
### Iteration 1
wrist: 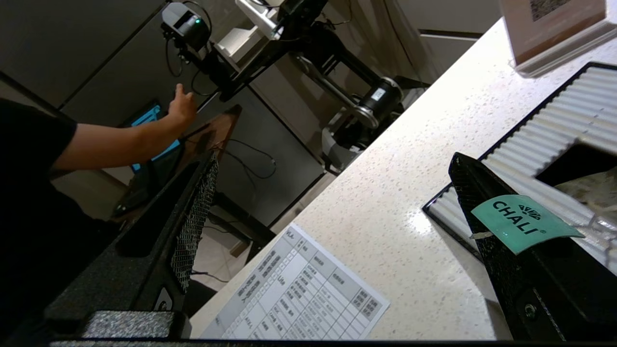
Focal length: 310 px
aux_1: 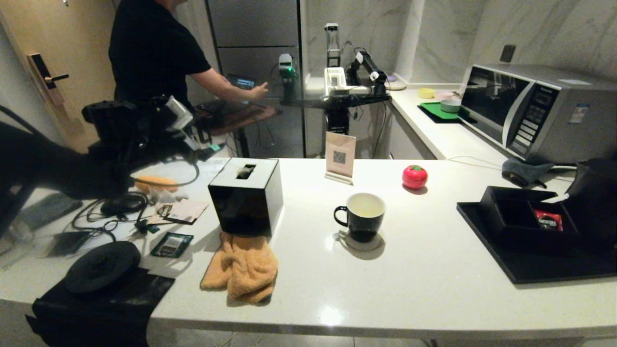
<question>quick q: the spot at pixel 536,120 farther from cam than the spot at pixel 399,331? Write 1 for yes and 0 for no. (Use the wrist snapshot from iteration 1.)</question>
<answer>0</answer>
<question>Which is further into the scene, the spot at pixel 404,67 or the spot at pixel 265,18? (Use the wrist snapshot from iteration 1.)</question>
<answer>the spot at pixel 404,67</answer>

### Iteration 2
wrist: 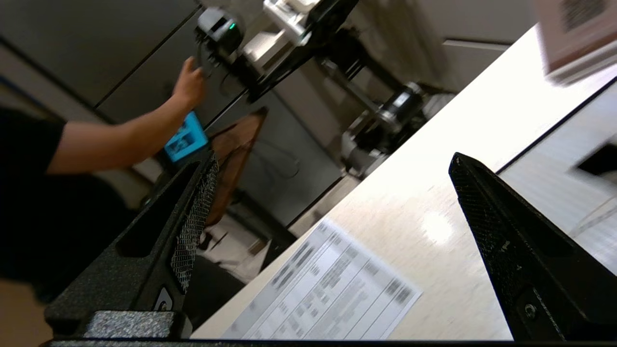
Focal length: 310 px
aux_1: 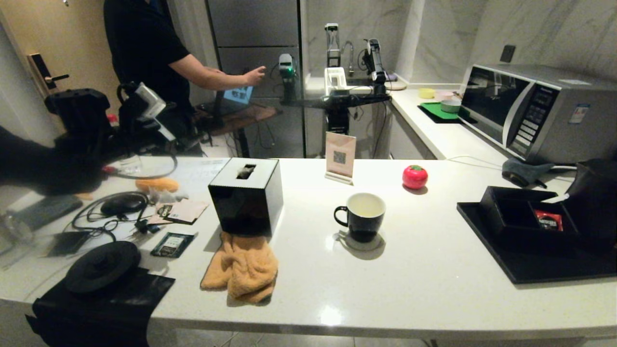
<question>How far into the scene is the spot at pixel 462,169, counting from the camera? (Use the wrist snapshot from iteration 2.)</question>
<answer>about 11.4 centimeters</answer>

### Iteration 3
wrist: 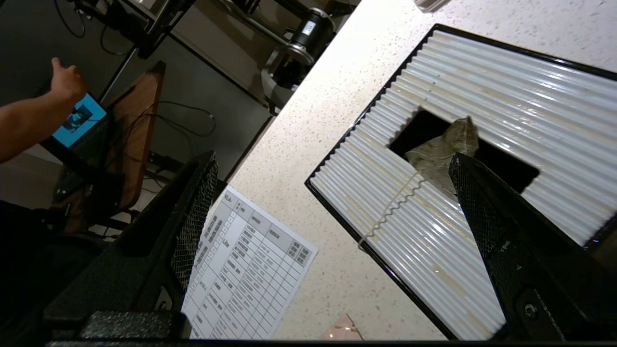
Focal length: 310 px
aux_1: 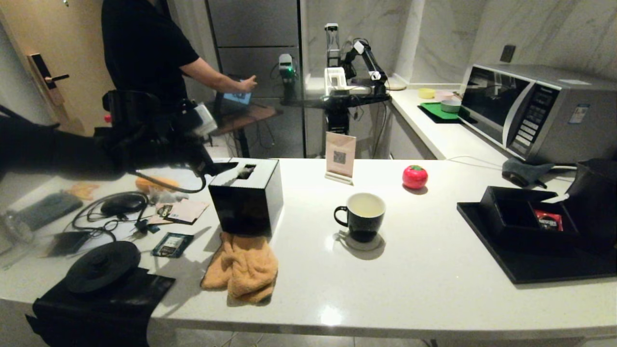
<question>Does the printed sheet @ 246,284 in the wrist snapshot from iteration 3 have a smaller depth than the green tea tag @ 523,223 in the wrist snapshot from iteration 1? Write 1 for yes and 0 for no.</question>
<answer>0</answer>
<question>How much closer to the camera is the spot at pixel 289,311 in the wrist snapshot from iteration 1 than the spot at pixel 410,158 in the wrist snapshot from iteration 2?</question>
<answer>9.1 centimeters</answer>
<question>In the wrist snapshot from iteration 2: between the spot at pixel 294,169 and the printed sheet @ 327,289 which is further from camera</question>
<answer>the spot at pixel 294,169</answer>
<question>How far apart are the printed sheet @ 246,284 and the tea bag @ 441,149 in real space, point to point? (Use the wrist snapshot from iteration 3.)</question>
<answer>about 32.8 centimeters</answer>
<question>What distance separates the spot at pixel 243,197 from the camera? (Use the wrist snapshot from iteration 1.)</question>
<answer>about 180.5 centimeters</answer>
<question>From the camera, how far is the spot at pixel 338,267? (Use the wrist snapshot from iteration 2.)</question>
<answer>about 44.1 centimeters</answer>
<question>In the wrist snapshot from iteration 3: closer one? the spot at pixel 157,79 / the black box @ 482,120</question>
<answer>the black box @ 482,120</answer>
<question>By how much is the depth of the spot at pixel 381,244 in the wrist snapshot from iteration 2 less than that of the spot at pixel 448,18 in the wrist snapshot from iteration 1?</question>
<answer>72.5 centimeters</answer>
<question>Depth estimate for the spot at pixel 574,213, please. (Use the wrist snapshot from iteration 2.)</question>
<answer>about 17.3 centimeters</answer>
